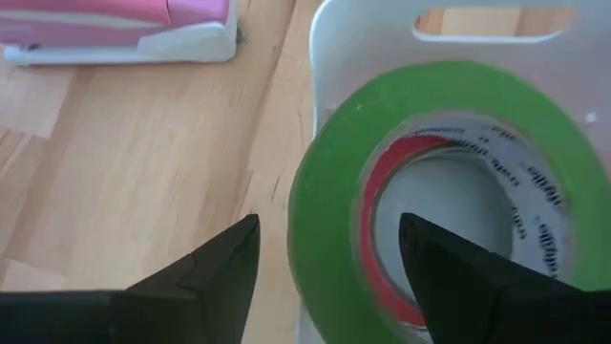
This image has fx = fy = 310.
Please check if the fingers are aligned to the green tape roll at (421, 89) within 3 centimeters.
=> no
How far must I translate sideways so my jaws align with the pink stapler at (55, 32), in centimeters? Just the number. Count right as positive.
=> -15.3
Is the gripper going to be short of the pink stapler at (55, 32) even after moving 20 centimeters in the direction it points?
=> no
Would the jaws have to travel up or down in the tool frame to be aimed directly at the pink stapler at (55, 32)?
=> up
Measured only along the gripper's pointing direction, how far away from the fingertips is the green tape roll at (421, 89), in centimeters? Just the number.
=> 1.8
